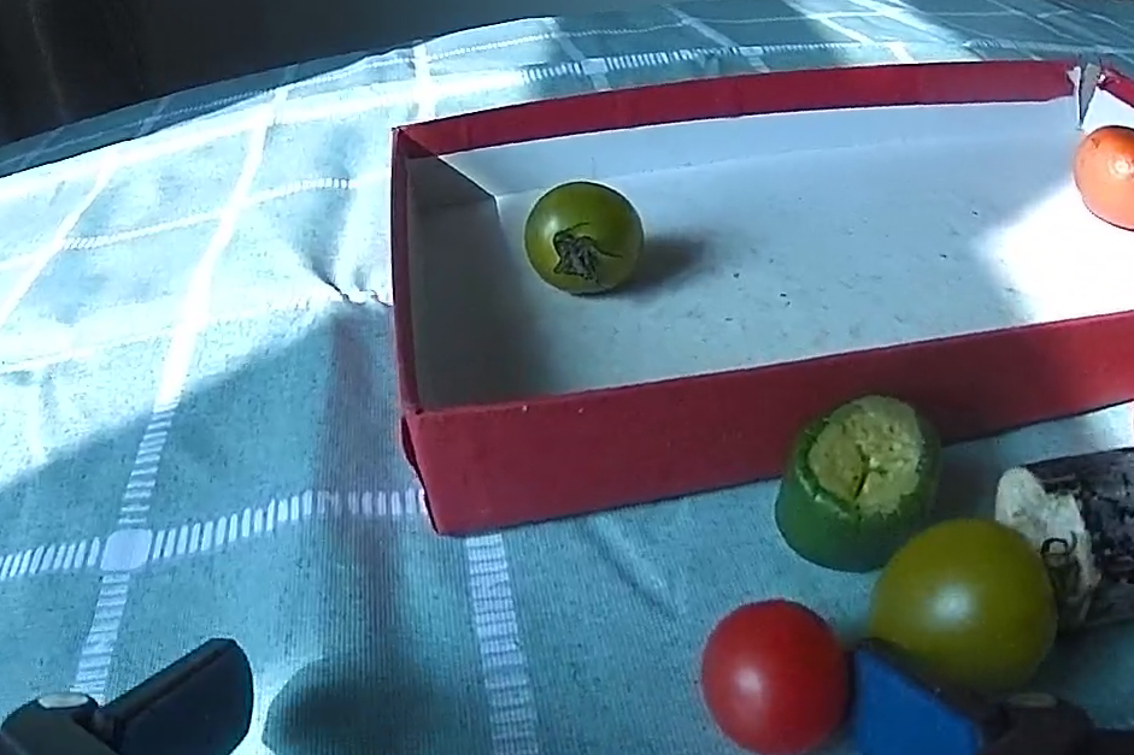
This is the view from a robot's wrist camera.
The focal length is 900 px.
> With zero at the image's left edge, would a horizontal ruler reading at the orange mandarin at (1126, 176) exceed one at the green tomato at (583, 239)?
yes
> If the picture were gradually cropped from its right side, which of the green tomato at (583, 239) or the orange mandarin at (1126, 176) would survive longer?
the green tomato
